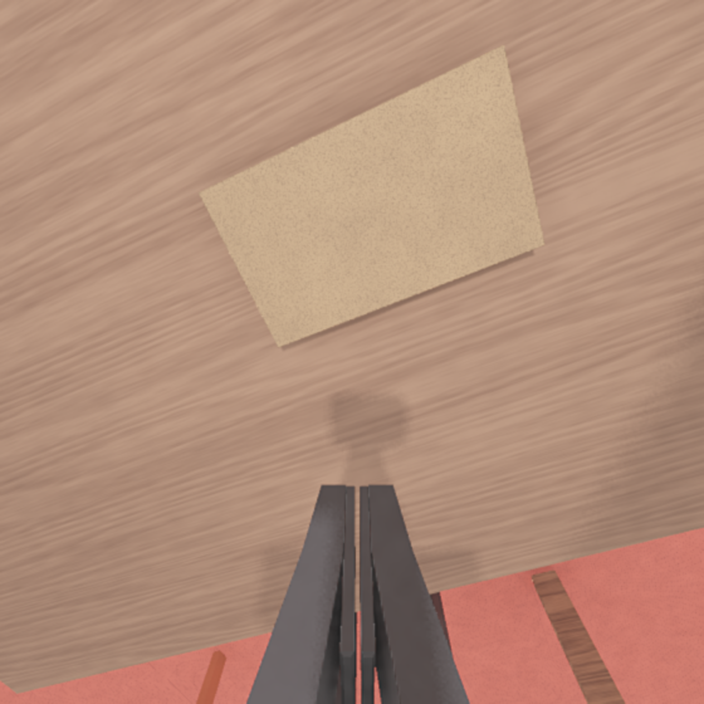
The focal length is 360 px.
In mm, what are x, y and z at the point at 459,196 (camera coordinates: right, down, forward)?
(82, -118, 273)

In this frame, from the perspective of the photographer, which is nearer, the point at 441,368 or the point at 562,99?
the point at 562,99

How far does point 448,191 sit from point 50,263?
1.172 ft

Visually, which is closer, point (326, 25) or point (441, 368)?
point (326, 25)

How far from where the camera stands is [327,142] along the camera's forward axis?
262 mm

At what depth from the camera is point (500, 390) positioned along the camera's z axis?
0.367 metres

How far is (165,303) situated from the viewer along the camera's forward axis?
0.342m

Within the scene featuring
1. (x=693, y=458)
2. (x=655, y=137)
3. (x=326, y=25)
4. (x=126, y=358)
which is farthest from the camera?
(x=693, y=458)

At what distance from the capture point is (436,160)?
265mm

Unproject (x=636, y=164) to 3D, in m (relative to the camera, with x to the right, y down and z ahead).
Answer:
(0.228, -0.151, 0.288)

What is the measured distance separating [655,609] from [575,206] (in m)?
1.934

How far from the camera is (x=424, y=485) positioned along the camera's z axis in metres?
0.415

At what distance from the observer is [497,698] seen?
171.2 centimetres

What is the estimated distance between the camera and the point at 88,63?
27.2 centimetres

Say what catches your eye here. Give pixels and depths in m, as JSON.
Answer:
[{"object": "box", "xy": [384, 203], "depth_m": 0.276}]

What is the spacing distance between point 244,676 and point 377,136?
2288 mm

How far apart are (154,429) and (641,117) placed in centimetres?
52.9

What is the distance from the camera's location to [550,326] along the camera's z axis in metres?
0.340
